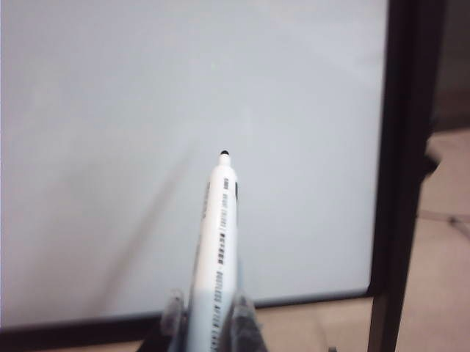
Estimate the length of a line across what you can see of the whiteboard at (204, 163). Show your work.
True span ≈ 34.8 cm
Edge pixels: (4, 163), (377, 163)
Span in the image = 377 - 4 = 373 px
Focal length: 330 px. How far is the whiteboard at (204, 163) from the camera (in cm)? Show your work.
Distance from the camera = focal length · true span / span in the image = 330 · 34.8 / 373 = 30.8 cm
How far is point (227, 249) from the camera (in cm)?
12.1
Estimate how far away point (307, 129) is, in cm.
29.9
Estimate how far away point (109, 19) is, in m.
0.253
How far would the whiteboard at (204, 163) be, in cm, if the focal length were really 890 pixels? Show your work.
Distance from the camera = focal length · true span / span in the image = 890 · 34.8 / 373 = 83.0 cm
